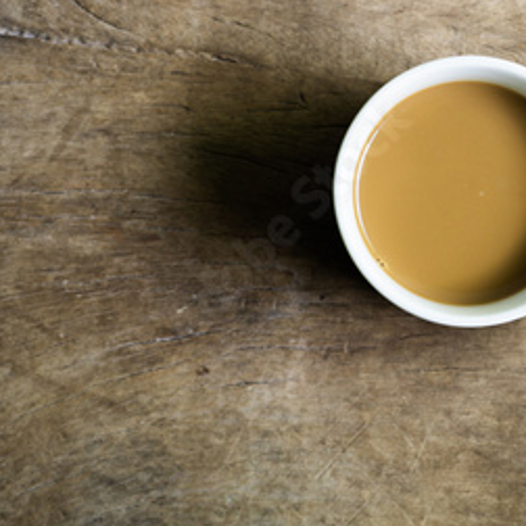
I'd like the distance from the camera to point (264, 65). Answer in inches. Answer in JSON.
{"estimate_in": 11.5}
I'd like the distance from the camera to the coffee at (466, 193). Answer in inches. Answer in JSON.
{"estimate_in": 10.2}
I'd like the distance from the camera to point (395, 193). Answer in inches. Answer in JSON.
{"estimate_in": 10.3}
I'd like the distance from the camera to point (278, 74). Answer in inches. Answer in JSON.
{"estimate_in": 11.5}
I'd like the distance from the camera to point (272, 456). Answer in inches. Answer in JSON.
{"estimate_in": 11.5}
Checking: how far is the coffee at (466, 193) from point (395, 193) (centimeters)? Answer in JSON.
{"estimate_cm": 2.0}
